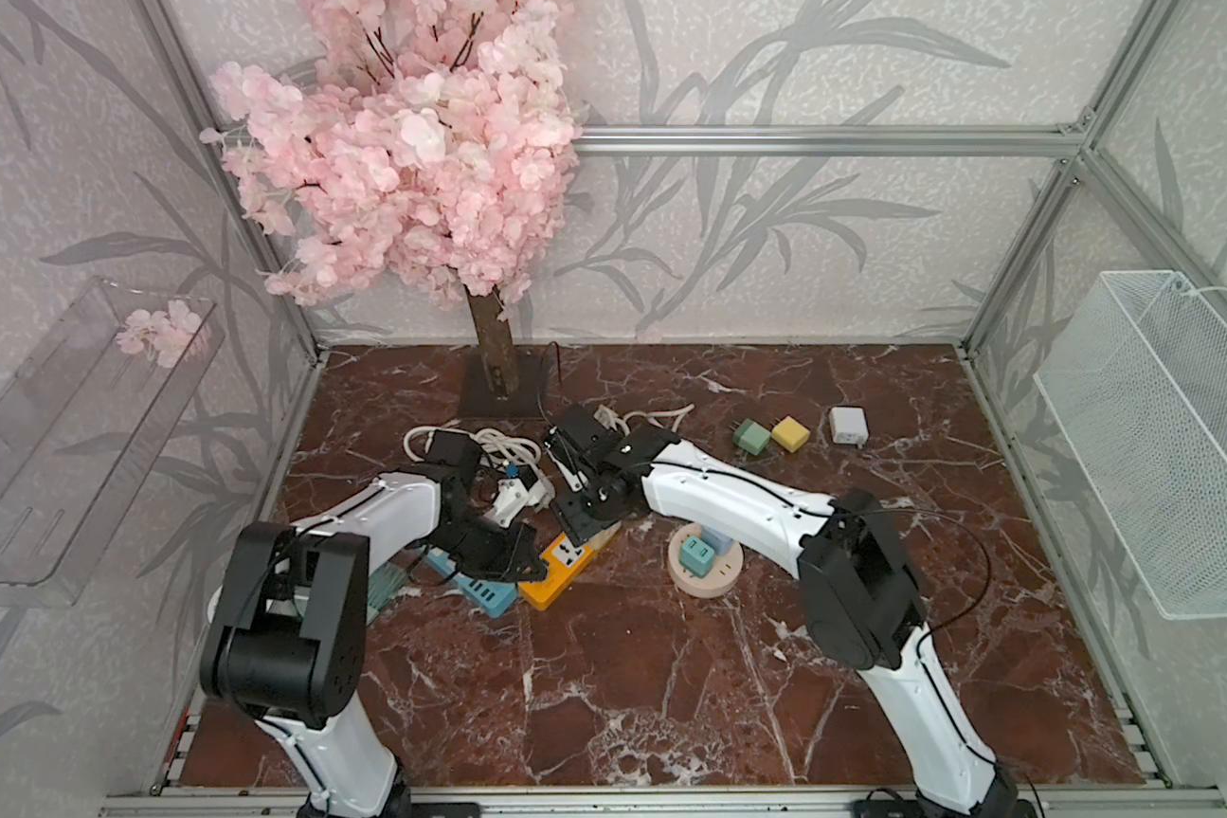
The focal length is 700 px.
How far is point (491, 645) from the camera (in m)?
0.892
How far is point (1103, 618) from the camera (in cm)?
95.6
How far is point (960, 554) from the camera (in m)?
0.973
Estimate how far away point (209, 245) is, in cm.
98.3
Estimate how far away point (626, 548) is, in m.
0.975
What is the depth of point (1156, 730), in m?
0.870
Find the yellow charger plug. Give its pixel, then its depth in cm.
(787, 431), 109.3 cm
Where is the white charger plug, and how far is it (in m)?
(847, 427), 1.093 m
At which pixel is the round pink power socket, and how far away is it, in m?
(699, 570), 0.906 m
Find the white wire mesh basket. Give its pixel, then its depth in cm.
(1223, 513), 62.9 cm
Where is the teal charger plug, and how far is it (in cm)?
(695, 555), 89.3 cm
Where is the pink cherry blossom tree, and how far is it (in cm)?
(421, 134), 59.6 cm
